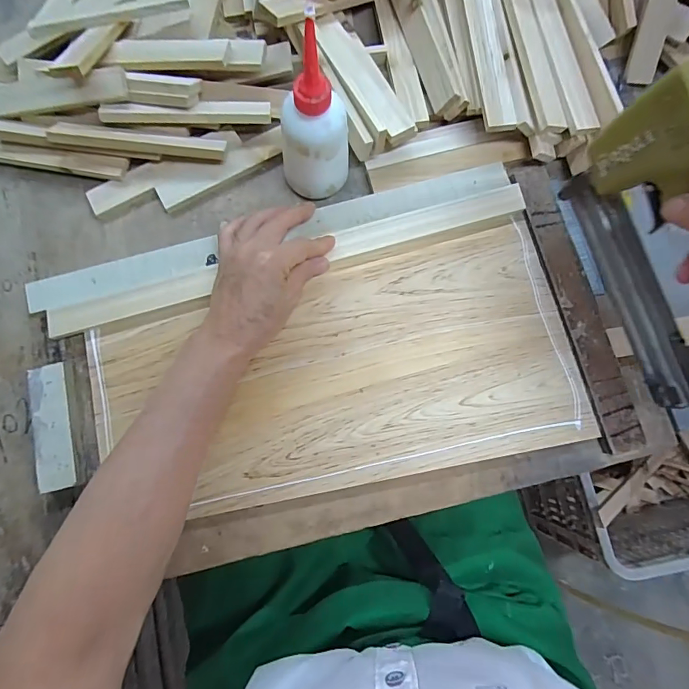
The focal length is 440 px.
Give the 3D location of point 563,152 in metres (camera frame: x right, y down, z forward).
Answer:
(0.218, -0.192, 0.434)

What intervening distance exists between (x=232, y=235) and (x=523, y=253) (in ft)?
0.91

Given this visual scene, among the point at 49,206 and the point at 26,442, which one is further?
the point at 49,206

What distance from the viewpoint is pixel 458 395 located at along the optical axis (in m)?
0.40

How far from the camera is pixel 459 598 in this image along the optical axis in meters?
0.39

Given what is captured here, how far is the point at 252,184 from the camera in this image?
439 mm

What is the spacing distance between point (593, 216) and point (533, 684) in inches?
12.87

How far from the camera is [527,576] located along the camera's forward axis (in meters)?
0.44

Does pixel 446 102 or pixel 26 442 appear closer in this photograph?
pixel 26 442

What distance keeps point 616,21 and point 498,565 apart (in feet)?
1.89

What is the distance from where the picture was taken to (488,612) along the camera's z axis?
398 millimetres

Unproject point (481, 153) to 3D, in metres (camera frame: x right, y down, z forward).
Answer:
(0.140, -0.196, 0.446)

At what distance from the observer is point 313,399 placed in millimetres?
393

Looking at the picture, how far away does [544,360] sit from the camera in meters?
0.41

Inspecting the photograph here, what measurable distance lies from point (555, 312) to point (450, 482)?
187 mm

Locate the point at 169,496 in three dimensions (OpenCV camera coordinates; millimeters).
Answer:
(-116, 100, 293)

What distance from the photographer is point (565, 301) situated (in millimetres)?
412

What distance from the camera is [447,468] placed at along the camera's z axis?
1.304 ft

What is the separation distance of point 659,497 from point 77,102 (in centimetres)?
129.2

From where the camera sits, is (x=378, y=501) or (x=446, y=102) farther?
(x=446, y=102)

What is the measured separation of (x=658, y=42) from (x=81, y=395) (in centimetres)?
66.8
